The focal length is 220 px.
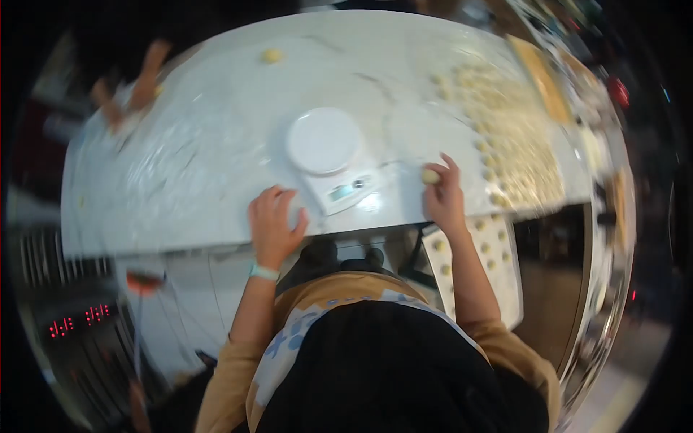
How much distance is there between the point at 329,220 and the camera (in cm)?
40.4

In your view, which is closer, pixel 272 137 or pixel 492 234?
pixel 272 137

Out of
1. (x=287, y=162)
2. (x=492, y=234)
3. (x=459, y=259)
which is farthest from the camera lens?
(x=492, y=234)

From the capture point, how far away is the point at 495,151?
0.404 meters

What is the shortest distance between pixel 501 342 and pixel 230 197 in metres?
0.518

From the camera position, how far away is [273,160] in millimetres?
397

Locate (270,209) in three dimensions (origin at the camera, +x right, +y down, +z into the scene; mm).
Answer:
(-131, -20, 367)

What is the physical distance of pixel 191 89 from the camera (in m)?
0.376

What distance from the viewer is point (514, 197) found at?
401 mm

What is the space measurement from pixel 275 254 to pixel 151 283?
1.507 metres

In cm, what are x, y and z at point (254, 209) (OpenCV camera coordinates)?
(-16.3, -2.0, 37.0)

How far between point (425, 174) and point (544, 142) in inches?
16.32

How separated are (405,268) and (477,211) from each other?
82.4cm

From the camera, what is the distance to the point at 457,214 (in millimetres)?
355

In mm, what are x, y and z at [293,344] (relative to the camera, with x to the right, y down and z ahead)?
(-55, 129, 200)

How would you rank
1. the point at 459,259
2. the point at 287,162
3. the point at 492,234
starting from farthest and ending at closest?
the point at 492,234 > the point at 287,162 > the point at 459,259

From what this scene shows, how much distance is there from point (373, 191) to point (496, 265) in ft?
2.216

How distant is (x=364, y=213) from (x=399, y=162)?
121 mm

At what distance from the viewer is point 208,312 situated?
1139mm

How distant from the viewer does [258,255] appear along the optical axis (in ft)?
1.221

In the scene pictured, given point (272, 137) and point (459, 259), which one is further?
point (272, 137)

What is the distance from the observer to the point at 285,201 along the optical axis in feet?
1.254
